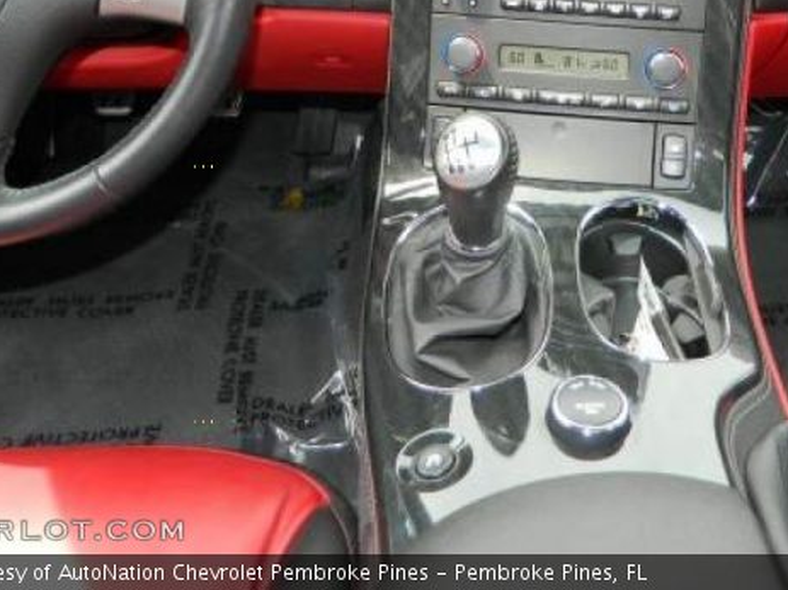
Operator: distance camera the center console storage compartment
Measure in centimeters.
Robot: 91.3 cm
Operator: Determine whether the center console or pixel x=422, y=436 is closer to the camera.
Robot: pixel x=422, y=436
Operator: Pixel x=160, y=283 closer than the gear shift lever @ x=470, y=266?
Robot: no
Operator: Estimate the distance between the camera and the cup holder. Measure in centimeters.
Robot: 117.4 cm
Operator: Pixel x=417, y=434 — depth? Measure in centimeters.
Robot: 103.5 cm
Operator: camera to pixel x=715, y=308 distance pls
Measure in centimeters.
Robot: 112.9 cm
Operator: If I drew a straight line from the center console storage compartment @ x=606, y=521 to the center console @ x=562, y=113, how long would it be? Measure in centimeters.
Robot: 35.2 cm
